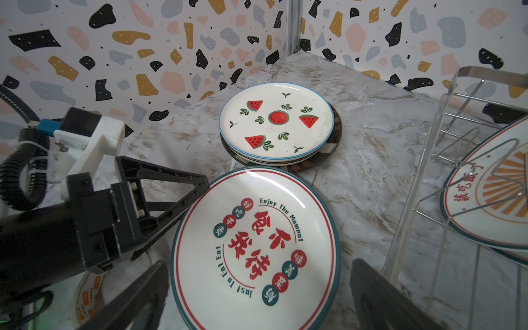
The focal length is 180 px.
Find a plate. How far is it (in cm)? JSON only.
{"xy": [255, 267], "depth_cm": 22.2}
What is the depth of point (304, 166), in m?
0.286
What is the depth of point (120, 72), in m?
0.399
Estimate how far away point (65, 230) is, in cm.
13.7
